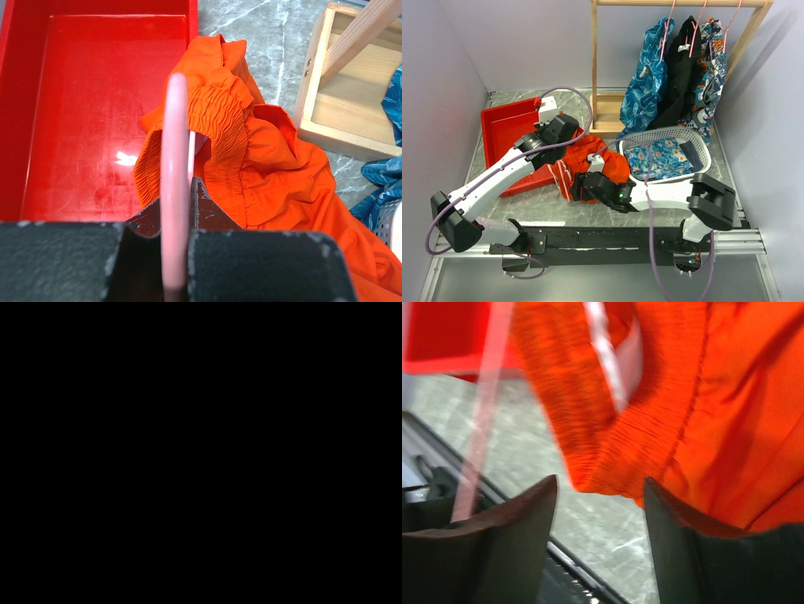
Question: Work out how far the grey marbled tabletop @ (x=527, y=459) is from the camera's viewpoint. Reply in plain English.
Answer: From the lens, the grey marbled tabletop @ (x=527, y=459) is about 30 cm away.

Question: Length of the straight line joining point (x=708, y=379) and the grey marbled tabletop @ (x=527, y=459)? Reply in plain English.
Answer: The grey marbled tabletop @ (x=527, y=459) lies at a distance from point (x=708, y=379) of about 22 cm.

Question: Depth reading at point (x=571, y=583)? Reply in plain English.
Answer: In camera coordinates, point (x=571, y=583) has a depth of 26 cm.

